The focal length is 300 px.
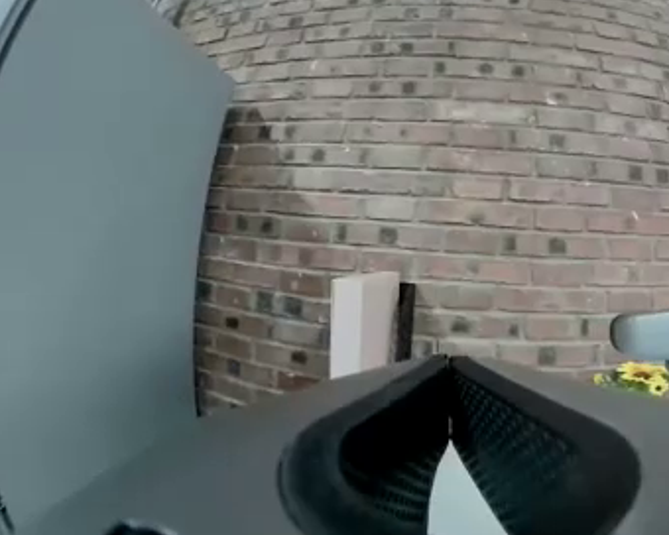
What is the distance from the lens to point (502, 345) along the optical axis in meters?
0.54

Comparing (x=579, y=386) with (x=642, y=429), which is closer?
(x=642, y=429)

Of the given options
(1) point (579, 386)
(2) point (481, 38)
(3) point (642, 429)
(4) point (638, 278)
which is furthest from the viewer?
(2) point (481, 38)

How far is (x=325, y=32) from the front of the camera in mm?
674

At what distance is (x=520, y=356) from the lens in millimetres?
528

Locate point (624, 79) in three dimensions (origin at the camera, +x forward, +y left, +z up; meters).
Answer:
(0.385, -0.660, 0.441)

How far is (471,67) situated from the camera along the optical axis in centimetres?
53.5

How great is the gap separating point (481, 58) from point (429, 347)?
0.68 metres

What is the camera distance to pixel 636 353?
0.10 m

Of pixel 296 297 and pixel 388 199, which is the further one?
pixel 296 297

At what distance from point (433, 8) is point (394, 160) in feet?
1.45

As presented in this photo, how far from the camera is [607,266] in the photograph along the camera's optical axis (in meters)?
0.45

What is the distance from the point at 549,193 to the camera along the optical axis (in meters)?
0.49

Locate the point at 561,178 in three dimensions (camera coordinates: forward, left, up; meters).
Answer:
(0.474, -0.464, 0.179)

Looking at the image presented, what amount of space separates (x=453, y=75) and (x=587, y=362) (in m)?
0.72

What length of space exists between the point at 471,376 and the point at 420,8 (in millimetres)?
865

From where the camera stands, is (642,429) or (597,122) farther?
(597,122)

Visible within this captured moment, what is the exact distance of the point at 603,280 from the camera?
453 mm

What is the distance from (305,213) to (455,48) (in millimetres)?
536

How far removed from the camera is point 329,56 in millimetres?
669

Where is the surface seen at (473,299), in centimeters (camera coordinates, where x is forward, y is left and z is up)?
(56.1, -27.4, -7.4)

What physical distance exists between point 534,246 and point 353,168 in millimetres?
431

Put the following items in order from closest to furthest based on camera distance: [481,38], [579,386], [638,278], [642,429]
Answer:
[642,429], [579,386], [638,278], [481,38]
